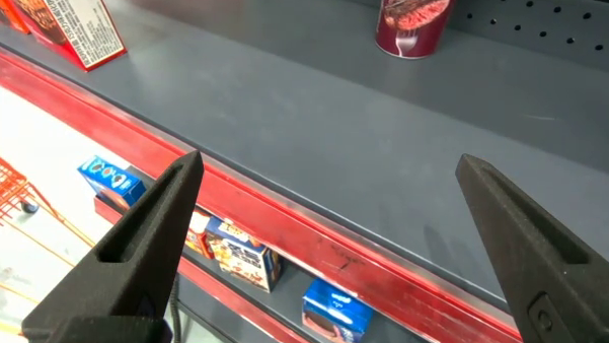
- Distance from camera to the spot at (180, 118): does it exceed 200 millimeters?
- yes
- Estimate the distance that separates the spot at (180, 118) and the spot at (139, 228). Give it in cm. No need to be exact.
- 24 centimeters
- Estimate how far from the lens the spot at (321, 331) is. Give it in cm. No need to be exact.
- 49 centimeters
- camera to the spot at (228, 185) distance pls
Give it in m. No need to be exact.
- 0.27 meters
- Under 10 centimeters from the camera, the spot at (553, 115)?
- no
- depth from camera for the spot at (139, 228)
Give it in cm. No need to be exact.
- 9 centimeters
